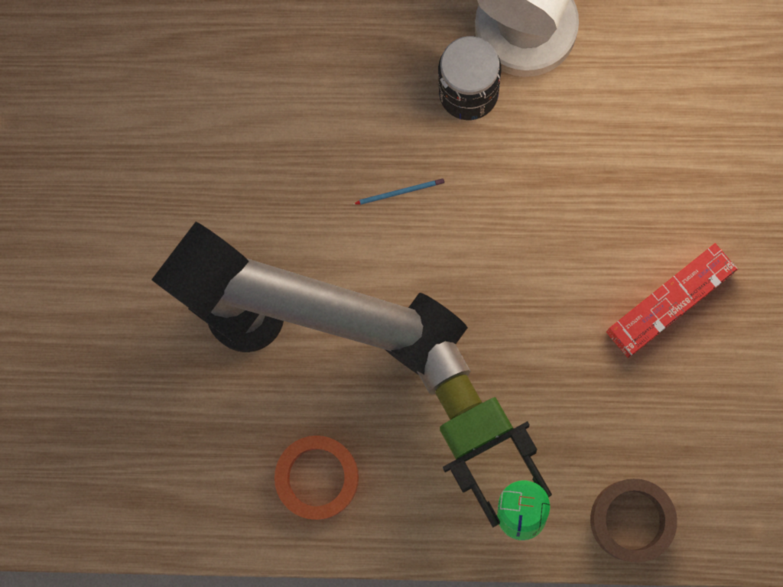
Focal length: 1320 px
Q1. How far does the box seen at (671, 300) lie from the point of view of this shot, in cm? Round it. Write numbers in words.
A1. one hundred seventy-five centimetres

Q2. How far does the jar seen at (469, 78) sit from the pen seen at (400, 191), in cm? Round it. Write numbers in words.
A2. nineteen centimetres

Q3. how far away is the spot at (517, 475) from the box seen at (671, 300)
[cm] Round it. Write numbers in words.
A3. thirty-one centimetres

Q4. What's the straight distance from the spot at (290, 41) over to the spot at (434, 374), in cm? Round it. Write numbers in words.
A4. fifty-four centimetres

Q5. What's the distance from my viewpoint to the pen seen at (400, 191), in cm? Round it. Write numbers in words.
A5. one hundred eighty-two centimetres

